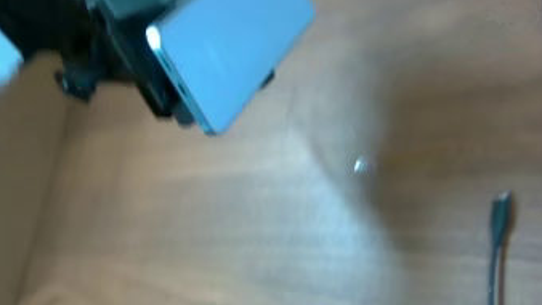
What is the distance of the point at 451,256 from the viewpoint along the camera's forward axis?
0.41 m

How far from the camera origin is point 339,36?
1.885ft

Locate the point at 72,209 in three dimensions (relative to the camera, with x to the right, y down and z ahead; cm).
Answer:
(-35.1, 10.1, 89.6)

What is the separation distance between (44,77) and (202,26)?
2.846 ft

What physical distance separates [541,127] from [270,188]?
0.892ft

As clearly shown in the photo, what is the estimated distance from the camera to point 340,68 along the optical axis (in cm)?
55.6

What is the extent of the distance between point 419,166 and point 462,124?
4.9 centimetres

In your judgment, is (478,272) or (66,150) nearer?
(478,272)

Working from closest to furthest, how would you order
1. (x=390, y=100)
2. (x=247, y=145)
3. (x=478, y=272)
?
(x=478, y=272) < (x=390, y=100) < (x=247, y=145)

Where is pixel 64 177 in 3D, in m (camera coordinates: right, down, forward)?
(-0.392, 0.047, 0.962)

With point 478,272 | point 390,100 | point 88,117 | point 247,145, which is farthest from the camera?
point 88,117

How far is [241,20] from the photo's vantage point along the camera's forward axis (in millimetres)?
312

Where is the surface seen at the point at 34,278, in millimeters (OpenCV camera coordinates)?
(-434, 231, 918)

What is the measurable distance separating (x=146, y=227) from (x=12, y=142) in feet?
1.45

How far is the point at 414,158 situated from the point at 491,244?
0.330 ft

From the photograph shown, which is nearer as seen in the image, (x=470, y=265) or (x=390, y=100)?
(x=470, y=265)

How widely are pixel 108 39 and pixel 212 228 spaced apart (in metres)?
0.31

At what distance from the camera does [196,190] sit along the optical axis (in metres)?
0.66

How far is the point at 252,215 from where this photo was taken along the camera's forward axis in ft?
1.88

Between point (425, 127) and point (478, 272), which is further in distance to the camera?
point (425, 127)

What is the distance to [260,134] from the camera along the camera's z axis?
0.61 m

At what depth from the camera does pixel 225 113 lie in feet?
0.97

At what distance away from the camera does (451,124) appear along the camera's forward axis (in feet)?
1.46
